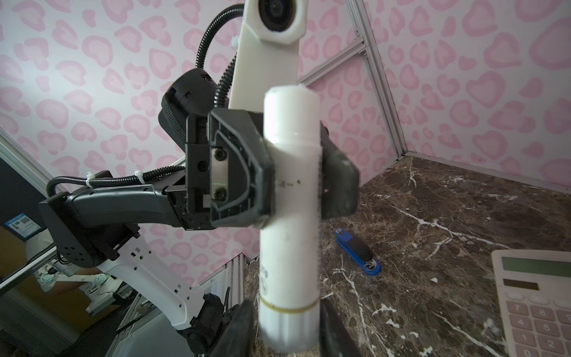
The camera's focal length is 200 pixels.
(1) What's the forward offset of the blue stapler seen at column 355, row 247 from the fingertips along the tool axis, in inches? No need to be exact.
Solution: 11 inches
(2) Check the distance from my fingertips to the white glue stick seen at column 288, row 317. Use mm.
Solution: 21 millimetres
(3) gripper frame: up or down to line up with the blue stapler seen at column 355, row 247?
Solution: down
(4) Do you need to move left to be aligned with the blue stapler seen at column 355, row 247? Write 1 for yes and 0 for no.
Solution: 0
